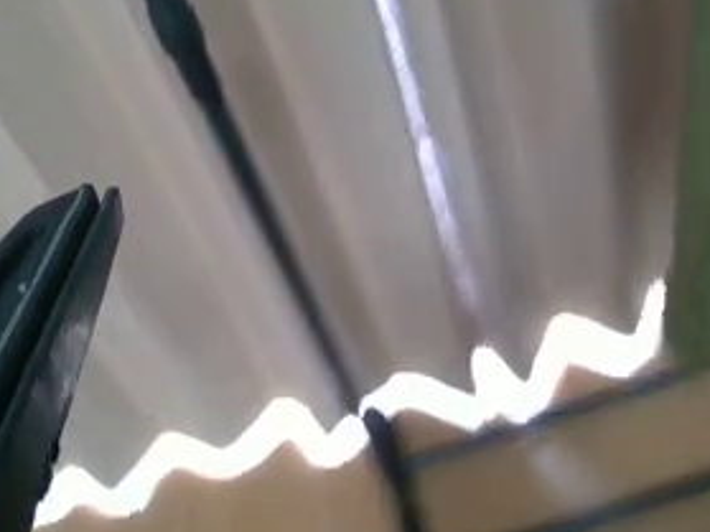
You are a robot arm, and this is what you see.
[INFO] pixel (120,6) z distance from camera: 76.0 centimeters
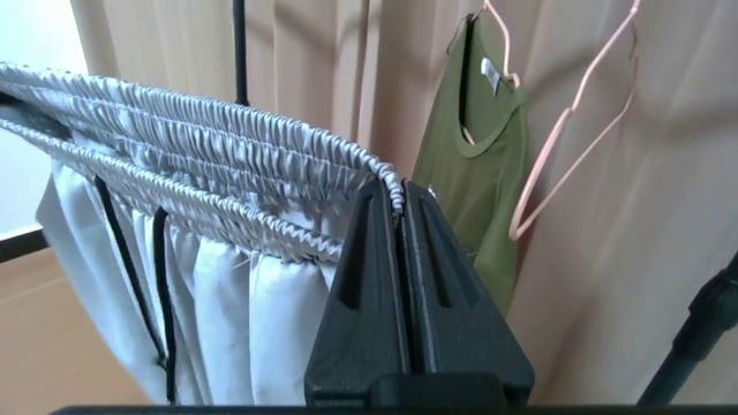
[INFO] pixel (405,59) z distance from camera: 62.2 centimeters
